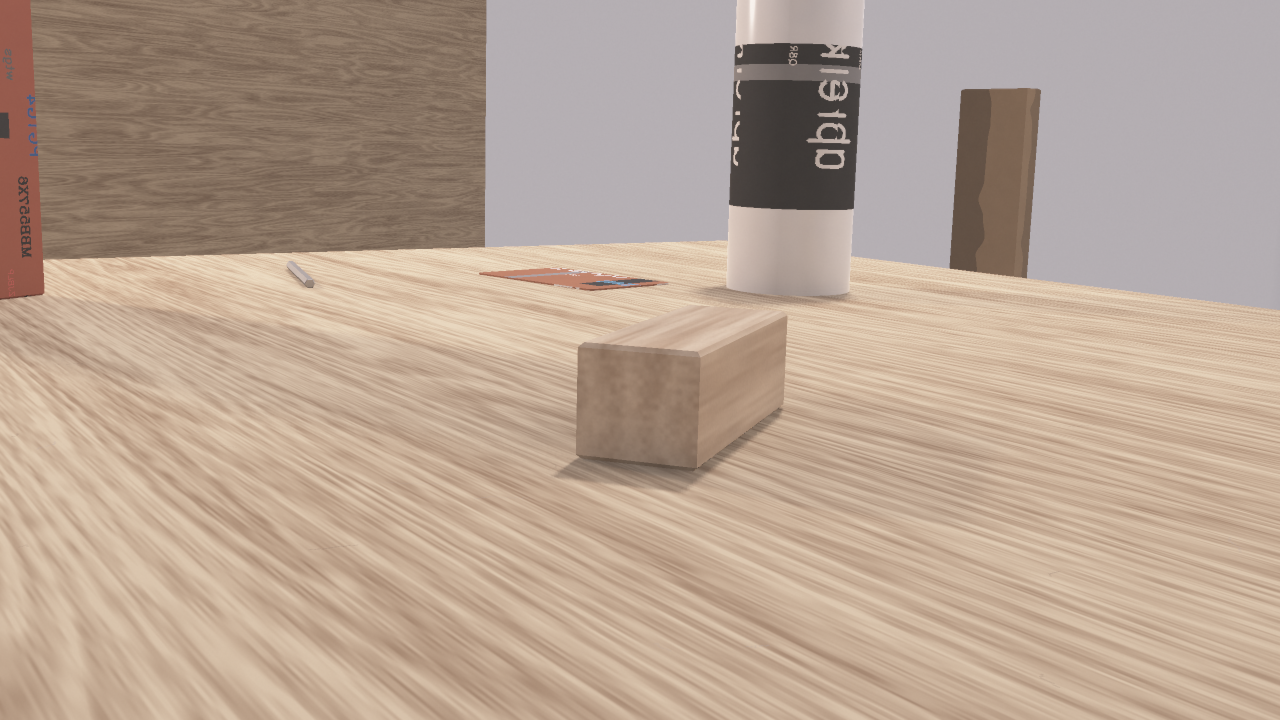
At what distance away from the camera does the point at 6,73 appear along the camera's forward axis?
0.519m

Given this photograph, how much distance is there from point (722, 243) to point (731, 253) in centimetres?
28.3

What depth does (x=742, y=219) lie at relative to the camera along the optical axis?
24.47 inches

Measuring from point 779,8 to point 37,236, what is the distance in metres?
0.334

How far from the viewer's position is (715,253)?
832mm

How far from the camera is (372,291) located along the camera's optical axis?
0.588 metres

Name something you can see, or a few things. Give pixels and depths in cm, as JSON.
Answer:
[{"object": "block", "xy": [679, 385], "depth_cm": 28.1}]

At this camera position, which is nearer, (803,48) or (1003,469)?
(1003,469)

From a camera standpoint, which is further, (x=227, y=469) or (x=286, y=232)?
(x=286, y=232)

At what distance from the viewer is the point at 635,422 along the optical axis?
0.286 meters

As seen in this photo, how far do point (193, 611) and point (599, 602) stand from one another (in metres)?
0.060

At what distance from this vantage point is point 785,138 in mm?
603

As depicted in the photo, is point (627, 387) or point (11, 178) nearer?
point (627, 387)

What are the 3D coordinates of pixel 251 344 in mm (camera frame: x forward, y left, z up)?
(435, 129, 5)

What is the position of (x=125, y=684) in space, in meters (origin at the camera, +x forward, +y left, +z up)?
(0.169, 0.066, -0.042)

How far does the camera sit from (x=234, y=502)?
0.252m

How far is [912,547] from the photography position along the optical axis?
23.5cm

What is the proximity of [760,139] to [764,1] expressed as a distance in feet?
0.204
